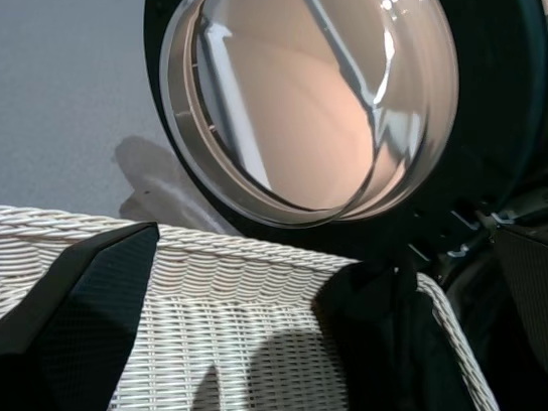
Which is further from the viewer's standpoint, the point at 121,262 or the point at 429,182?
the point at 429,182

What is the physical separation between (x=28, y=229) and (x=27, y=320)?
20.5 cm

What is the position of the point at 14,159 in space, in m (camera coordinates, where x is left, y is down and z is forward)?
(0.397, -0.070, 0.603)

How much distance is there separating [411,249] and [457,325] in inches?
3.52

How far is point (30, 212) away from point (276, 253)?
181mm

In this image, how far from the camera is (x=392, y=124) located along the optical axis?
1.076 feet

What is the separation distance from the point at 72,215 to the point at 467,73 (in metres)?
0.306

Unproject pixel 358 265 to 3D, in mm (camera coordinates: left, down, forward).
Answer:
(-81, 58, 380)

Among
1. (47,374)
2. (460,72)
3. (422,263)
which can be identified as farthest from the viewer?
(422,263)

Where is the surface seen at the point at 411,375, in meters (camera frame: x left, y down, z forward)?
(-0.122, 0.150, 0.346)

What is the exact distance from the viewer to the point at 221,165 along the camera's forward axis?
471mm

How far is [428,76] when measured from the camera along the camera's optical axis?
0.998 ft

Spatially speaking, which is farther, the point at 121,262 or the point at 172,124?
the point at 172,124

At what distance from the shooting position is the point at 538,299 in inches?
3.50

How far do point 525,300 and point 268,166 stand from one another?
36.4 cm

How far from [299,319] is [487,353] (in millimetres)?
203

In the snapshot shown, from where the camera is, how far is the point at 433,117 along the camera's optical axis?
32.1cm

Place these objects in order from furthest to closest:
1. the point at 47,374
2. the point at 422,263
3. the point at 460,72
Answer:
the point at 422,263, the point at 460,72, the point at 47,374

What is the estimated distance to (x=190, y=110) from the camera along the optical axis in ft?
1.476

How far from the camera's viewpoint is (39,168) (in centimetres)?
61.3

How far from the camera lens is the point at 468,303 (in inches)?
16.17

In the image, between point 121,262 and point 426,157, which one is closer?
point 121,262

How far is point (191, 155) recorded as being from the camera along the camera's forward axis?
462 mm
